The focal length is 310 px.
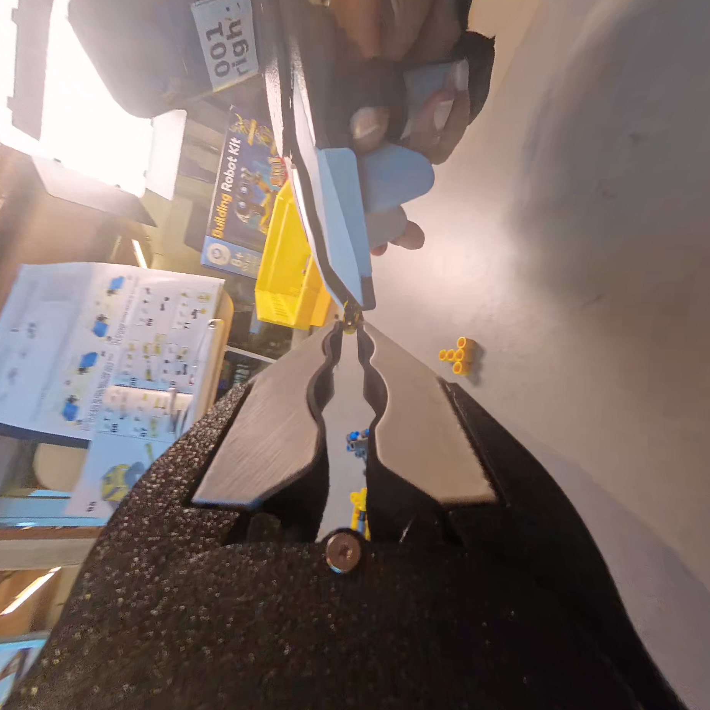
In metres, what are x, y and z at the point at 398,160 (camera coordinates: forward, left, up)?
(0.143, -0.020, 0.090)

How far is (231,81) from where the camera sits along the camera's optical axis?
0.177 meters

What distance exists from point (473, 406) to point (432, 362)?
0.141m

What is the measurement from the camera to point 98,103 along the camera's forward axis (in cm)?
52.7

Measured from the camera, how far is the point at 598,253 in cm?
13.6

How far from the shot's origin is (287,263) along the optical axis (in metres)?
0.697

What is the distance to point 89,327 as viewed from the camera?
496 millimetres

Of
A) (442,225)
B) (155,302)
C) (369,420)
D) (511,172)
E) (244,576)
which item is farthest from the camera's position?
(155,302)

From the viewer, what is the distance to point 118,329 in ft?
1.611

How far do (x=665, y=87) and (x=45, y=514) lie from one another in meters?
4.555

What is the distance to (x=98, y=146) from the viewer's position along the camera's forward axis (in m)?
0.553

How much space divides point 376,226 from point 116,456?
1.583 feet

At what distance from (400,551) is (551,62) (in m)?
0.266

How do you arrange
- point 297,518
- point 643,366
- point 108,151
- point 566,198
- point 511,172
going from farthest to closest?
point 108,151 > point 511,172 > point 566,198 > point 643,366 > point 297,518

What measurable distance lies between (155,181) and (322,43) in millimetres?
737

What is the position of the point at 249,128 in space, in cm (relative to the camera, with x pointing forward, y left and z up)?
(63.0, 21.5, 46.0)

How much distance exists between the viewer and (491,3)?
253mm

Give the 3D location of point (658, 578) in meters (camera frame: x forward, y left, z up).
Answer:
(0.098, -0.097, -0.072)

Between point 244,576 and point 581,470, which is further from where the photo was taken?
point 581,470

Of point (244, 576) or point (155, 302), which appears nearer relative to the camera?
point (244, 576)

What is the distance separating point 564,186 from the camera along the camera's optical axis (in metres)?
0.159

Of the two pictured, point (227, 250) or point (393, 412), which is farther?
point (227, 250)

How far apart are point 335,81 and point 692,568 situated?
0.680ft
